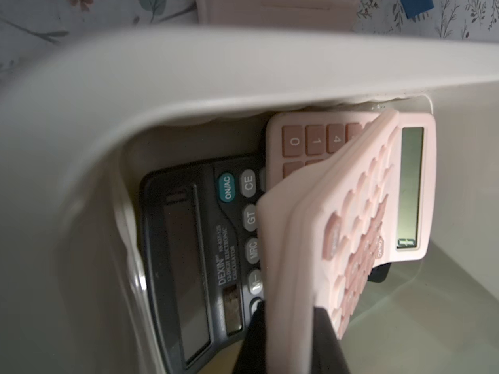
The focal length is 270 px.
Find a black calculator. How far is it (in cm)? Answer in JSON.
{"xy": [200, 245], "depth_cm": 15.6}
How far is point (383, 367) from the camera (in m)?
0.213
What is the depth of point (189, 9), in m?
0.165
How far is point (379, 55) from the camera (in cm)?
5.9
